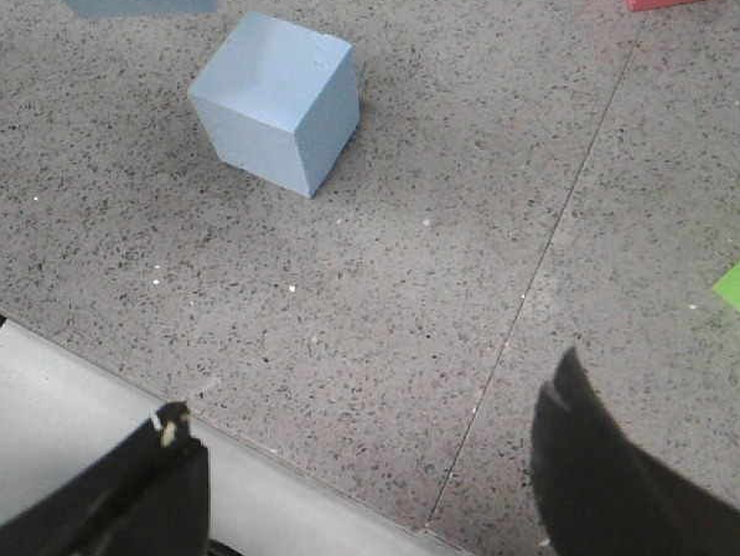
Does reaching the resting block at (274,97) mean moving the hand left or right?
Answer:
left
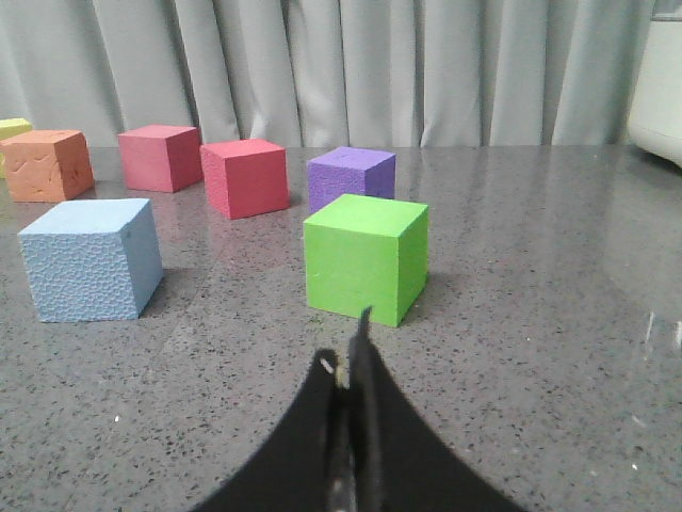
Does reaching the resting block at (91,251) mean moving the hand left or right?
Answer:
left
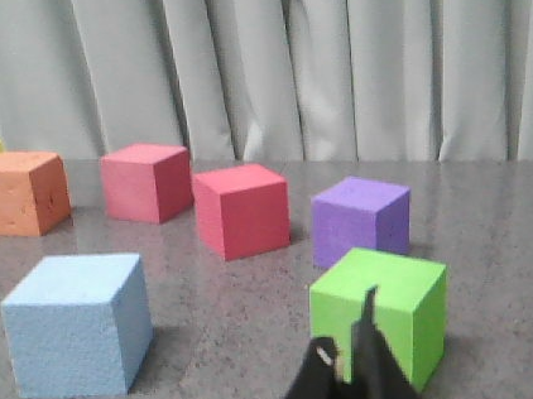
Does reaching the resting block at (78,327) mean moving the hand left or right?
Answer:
left
